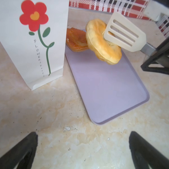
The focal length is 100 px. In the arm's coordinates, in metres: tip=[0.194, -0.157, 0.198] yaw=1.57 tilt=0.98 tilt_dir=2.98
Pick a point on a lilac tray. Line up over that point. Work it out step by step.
Lilac tray: at (106, 87)
Where the gripper would land: (66, 138)
Gap right in the picture ≈ 0.137 m
Gap up in the picture ≈ 0.152 m
Picture right, in the arm's axes = (cos(yaw), sin(yaw)) = (cos(1.57), sin(1.57)) = (0.001, 1.000)
Picture up, in the arm's axes = (-sin(yaw), cos(yaw)) = (-1.000, 0.001)
Move = gap right * picture right + gap up * picture up = 0.137 * (0.001, 1.000) + 0.152 * (-1.000, 0.001) = (-0.152, 0.137) m
New position = tip + move = (0.194, -0.157) + (-0.152, 0.137) = (0.042, -0.020) m
Distance to move = sqrt((-0.152)^2 + 0.137^2) = 0.205 m
Lined up already (within 0.02 m)? 0.205 >= 0.02, so no
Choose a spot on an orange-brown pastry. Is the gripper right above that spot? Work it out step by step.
Orange-brown pastry: at (76, 39)
Where the gripper would land: (66, 138)
Gap right in the picture ≈ 0.012 m
Gap up in the picture ≈ 0.313 m
Picture right, in the arm's axes = (cos(yaw), sin(yaw)) = (cos(1.57), sin(1.57)) = (0.001, 1.000)
Picture up, in the arm's axes = (-sin(yaw), cos(yaw)) = (-1.000, 0.001)
Move = gap right * picture right + gap up * picture up = 0.012 * (0.001, 1.000) + 0.313 * (-1.000, 0.001) = (-0.313, 0.012) m
New position = tip + move = (0.194, -0.157) + (-0.313, 0.012) = (-0.119, -0.145) m
Distance to move = sqrt((-0.313)^2 + 0.012^2) = 0.313 m
Lined up (within 0.02 m)? 0.313 >= 0.02, so no
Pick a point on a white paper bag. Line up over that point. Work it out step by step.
White paper bag: at (16, 43)
Where the gripper would land: (66, 138)
Gap right in the picture ≈ -0.101 m
Gap up in the picture ≈ 0.122 m
Picture right, in the arm's axes = (cos(yaw), sin(yaw)) = (cos(1.57), sin(1.57)) = (0.001, 1.000)
Picture up, in the arm's axes = (-sin(yaw), cos(yaw)) = (-1.000, 0.001)
Move = gap right * picture right + gap up * picture up = -0.101 * (0.001, 1.000) + 0.122 * (-1.000, 0.001) = (-0.122, -0.101) m
New position = tip + move = (0.194, -0.157) + (-0.122, -0.101) = (0.072, -0.258) m
Distance to move = sqrt((-0.122)^2 + (-0.101)^2) = 0.158 m
Lined up already (within 0.02 m)? 0.158 >= 0.02, so no
